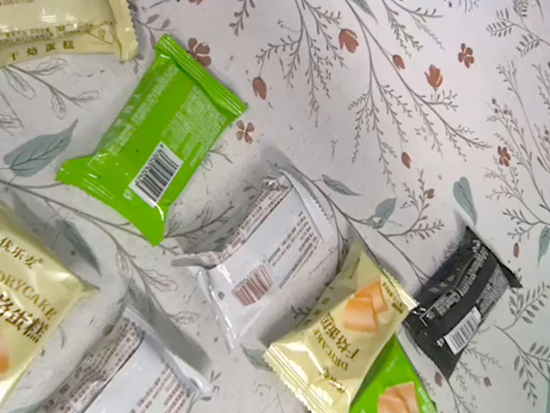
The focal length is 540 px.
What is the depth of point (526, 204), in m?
0.41
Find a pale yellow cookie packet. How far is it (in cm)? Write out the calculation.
Position in the image: (322, 360)
Opposite edges: (299, 398), (392, 278)
Size in pixels = sqrt((392 - 299)^2 + (398 - 278)^2) = 152 px
True size ≈ 8.1 cm
Depth = focal length * true size / size in pixels = 540 * 8.1 / 152 = 28.8 cm
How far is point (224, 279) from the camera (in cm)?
25.4
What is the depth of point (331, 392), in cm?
27.4
